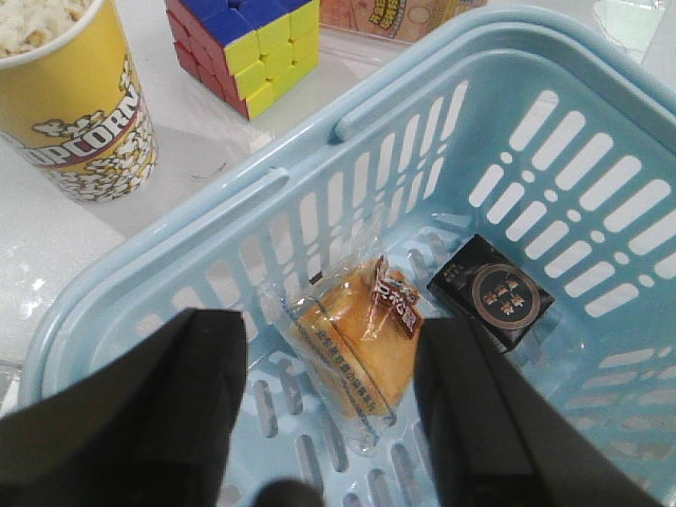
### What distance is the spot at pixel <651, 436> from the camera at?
24.9 cm

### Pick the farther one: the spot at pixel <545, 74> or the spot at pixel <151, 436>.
the spot at pixel <545, 74>

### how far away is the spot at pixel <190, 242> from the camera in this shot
22.0 cm

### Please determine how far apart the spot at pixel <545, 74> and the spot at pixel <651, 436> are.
19.3 cm

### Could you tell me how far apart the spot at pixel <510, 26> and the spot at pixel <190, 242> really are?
19.9 cm

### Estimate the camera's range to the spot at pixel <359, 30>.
48.9 cm

